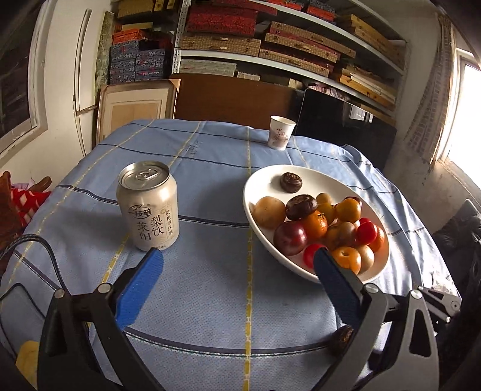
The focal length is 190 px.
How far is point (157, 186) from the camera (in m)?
0.15
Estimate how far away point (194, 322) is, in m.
0.14
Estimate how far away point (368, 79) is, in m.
0.99
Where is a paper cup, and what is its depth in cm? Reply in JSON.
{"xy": [281, 127], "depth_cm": 45.3}
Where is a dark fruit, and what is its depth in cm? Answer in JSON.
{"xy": [299, 207], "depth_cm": 21.8}
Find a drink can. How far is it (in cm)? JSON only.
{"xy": [147, 188], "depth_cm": 15.0}
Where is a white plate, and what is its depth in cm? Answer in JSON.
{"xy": [263, 183], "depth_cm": 30.3}
